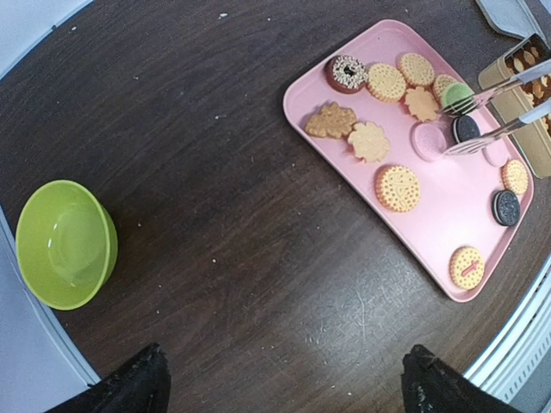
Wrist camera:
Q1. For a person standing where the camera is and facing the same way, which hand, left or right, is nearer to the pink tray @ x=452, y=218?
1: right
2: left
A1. 1

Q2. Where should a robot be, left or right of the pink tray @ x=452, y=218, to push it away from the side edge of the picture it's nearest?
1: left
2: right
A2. 2

